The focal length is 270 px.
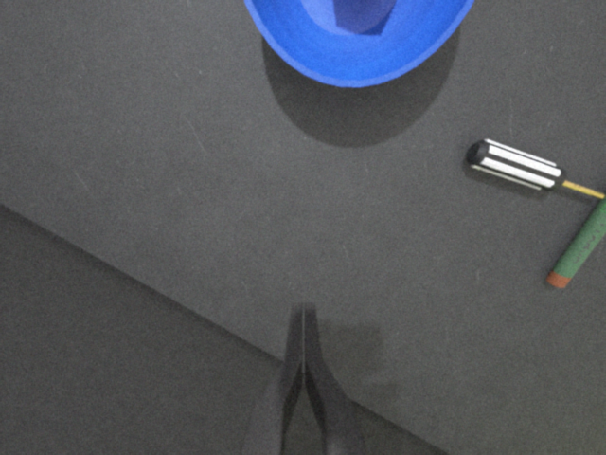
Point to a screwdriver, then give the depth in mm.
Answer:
[521,167], 185 mm

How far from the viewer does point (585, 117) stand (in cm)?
18.6

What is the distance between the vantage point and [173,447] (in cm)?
20.4

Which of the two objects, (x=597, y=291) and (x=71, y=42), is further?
(x=597, y=291)

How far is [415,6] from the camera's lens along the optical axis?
0.484 feet

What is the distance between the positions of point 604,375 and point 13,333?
0.58 m

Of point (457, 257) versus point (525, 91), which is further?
point (457, 257)

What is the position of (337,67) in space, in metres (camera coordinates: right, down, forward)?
(0.019, -0.089, 0.153)

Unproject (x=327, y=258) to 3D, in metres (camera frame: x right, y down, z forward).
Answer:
(0.021, 0.027, 0.244)

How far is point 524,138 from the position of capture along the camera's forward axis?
0.633 feet

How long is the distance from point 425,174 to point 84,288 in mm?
295

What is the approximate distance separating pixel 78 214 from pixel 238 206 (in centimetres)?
13.2

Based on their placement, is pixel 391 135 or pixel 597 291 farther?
pixel 597 291

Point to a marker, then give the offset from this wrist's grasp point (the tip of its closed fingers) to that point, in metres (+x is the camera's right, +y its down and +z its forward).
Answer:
(579, 246), offset (0.225, -0.027, 0.091)

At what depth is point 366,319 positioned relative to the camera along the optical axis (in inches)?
11.08

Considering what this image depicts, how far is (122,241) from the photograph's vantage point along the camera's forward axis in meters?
0.24

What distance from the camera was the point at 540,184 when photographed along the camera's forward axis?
0.632 ft

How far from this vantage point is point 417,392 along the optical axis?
0.34 meters

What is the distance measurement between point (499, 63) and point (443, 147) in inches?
2.19
